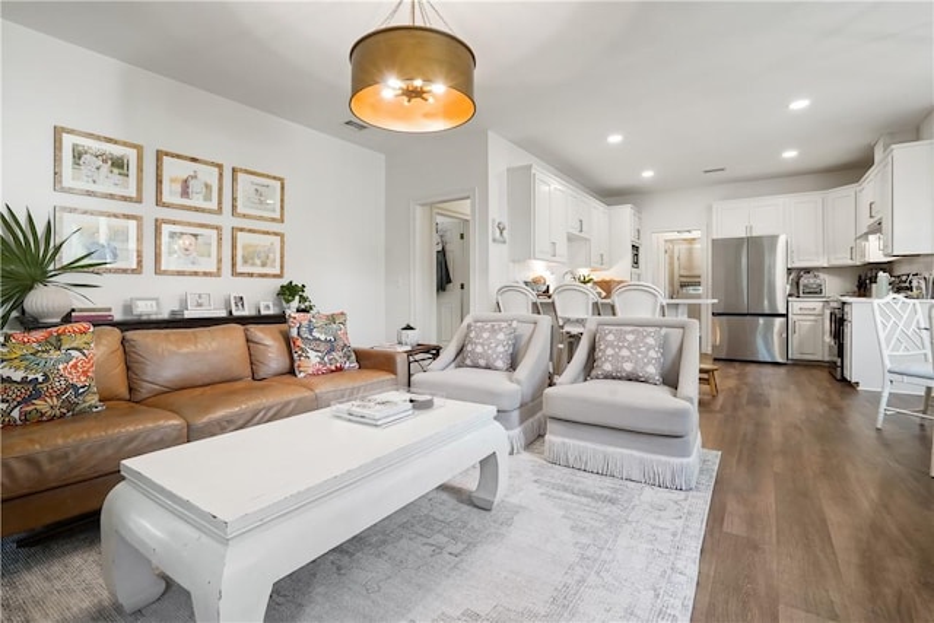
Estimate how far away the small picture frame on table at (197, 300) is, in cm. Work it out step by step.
Edges: (185, 301), (212, 301)
Physical span ≈ 22.3 cm
Span in the image = 212 - 185 = 27 px
Focal length ≈ 440 px
Depth = focal length · physical span / span in the image = 440 · 22.3 / 27 = 363.4 cm
